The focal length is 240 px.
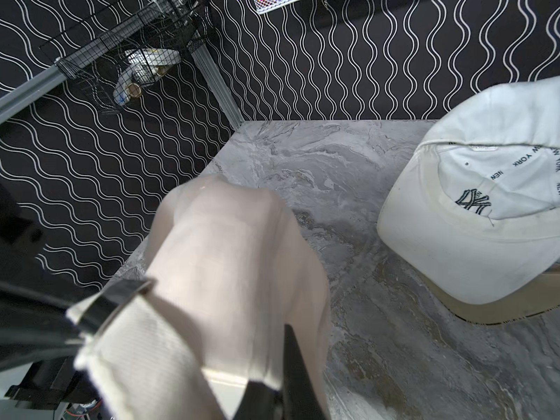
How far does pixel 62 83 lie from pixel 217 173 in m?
0.40

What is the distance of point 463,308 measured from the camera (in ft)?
0.96

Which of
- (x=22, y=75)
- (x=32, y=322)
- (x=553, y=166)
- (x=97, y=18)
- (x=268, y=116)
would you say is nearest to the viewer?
(x=32, y=322)

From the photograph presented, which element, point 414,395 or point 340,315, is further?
point 340,315

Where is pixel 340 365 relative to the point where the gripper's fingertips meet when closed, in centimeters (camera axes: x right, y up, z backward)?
(8.3, -15.3, -23.5)

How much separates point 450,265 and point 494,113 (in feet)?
0.59

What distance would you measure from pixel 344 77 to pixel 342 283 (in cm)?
47.7

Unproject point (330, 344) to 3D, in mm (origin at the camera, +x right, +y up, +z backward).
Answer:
(74, -184, -350)

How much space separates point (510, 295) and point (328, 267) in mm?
234

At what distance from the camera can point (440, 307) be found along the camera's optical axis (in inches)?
12.83

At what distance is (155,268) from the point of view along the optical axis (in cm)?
10.2

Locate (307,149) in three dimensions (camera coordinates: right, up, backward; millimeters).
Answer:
(75, 157, -647)

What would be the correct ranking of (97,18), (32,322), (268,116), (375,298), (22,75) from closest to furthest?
(32,322), (375,298), (22,75), (97,18), (268,116)

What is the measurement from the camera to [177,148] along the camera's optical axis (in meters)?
0.79

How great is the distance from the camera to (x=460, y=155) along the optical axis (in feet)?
0.98

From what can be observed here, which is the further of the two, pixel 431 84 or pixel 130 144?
pixel 130 144

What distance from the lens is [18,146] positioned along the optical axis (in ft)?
1.65

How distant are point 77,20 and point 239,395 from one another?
2.606 feet

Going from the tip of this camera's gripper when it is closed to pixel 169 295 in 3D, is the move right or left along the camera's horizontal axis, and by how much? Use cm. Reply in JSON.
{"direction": "left", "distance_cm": 4.4}

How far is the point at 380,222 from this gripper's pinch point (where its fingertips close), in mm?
290

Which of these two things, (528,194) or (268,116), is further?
(268,116)

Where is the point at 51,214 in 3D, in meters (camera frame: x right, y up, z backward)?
(-0.550, -0.009, -0.565)

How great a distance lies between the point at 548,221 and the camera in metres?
0.25

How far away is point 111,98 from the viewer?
0.62m

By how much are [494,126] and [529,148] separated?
4.2 centimetres

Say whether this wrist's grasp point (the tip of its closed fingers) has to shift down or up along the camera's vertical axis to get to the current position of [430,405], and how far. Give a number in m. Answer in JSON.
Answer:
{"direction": "down", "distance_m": 0.162}

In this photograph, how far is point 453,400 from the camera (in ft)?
0.89
